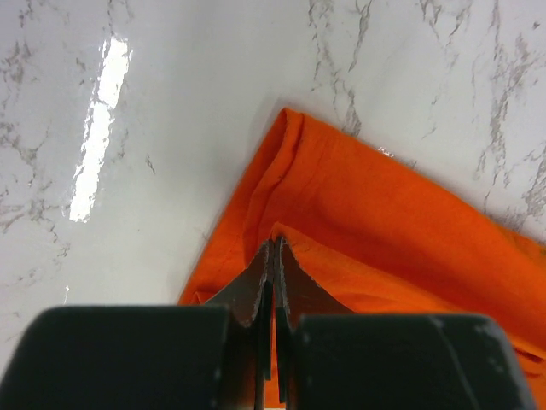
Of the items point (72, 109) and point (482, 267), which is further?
point (482, 267)

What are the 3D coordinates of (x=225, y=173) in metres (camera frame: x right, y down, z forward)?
(-0.025, -0.016, 0.161)

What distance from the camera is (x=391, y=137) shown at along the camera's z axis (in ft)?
0.58

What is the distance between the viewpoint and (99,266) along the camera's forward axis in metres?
0.17

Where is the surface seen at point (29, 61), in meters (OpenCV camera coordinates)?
(-0.090, -0.052, 0.120)

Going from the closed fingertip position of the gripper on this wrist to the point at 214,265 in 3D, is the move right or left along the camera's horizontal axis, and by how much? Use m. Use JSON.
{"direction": "left", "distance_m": 0.033}

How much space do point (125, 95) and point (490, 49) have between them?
0.581ft

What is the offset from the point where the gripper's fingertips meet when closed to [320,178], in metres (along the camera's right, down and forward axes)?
(0.023, -0.033, 0.022)

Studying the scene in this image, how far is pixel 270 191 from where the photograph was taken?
16.9 cm

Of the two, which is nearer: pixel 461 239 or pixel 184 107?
pixel 184 107

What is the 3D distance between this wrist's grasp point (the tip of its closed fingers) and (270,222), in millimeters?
29

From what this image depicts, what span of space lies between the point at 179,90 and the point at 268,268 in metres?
0.08

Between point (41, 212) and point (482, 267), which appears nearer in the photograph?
point (41, 212)

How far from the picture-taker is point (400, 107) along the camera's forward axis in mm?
170

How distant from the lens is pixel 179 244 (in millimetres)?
172

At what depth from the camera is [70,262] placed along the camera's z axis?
0.527ft

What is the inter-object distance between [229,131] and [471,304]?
21.1 cm

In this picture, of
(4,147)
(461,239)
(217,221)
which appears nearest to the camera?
(4,147)

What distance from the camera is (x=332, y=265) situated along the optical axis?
18.4 cm

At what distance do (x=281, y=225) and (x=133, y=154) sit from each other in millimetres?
79

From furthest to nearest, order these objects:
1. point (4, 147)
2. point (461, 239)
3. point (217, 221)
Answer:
point (461, 239) > point (217, 221) > point (4, 147)

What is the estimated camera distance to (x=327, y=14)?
0.14m

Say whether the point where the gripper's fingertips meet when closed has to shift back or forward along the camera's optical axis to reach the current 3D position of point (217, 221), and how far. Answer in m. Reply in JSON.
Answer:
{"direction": "forward", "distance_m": 0.023}

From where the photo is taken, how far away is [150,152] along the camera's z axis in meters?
0.15

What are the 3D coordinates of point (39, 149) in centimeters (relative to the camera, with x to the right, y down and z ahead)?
(-9.6, -2.3, 13.4)

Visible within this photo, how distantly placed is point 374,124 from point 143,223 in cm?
12.5
